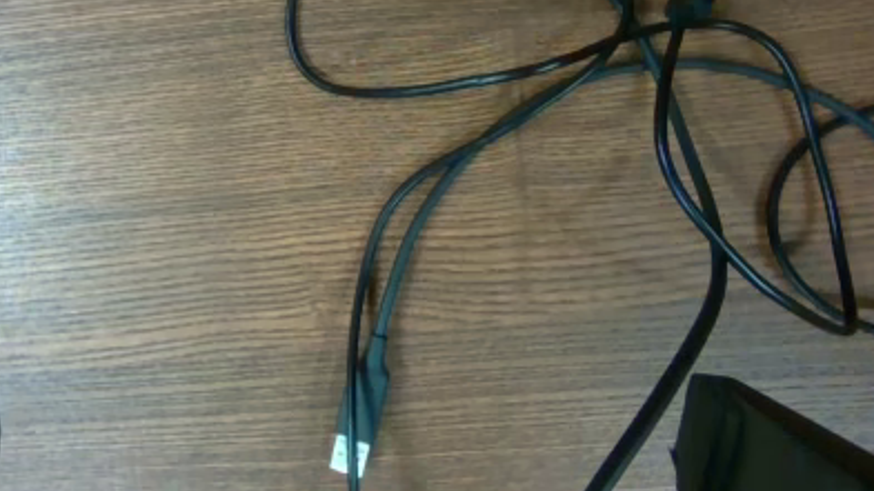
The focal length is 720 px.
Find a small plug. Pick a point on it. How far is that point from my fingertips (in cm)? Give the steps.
Where the fingertips would meet: pixel (347, 409), depth ~ 9.5 cm
Small plug: pixel (372, 376), depth ~ 25.0 cm
Forward = object depth - fingertip depth = 25.0 - 9.5 = 15.5 cm
Right of the fingertips ~ 0.8 cm
Down from the fingertips ~ 4.6 cm
Distance = sqrt(forward**2 + right**2 + down**2) = sqrt(15.5**2 + 0.8**2 + 4.6**2) = 16.2 cm
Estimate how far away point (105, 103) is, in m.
0.260
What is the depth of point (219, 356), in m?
0.254
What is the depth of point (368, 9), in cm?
25.8
